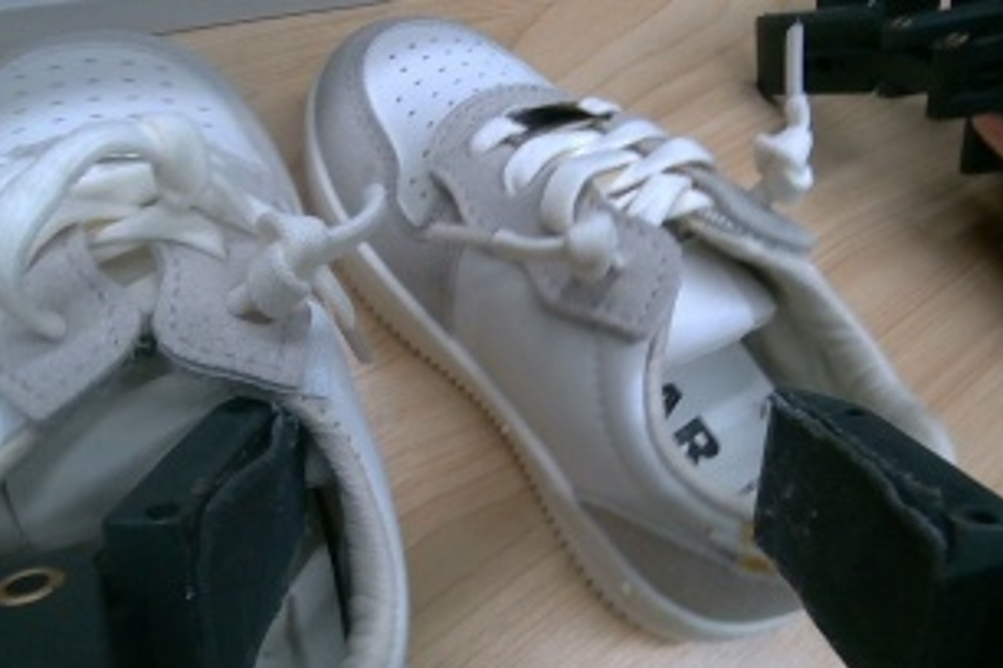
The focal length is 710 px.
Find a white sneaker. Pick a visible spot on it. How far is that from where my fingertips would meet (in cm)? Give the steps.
Where the fingertips would meet: at (526, 440), depth: about 11.4 cm
White sneaker: at (608, 289), depth: about 11.4 cm
Forward = object depth - fingertip depth = 11.4 - 11.4 = 0.0 cm
Right of the fingertips: about 1.3 cm
Down from the fingertips: about -2.4 cm
Total distance = sqrt(forward^2 + right^2 + down^2) = sqrt(0.0^2 + 1.3^2 + (-2.4)^2) = 2.7 cm
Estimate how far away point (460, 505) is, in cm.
15.9
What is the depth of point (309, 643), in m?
0.11
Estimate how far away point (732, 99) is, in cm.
24.1
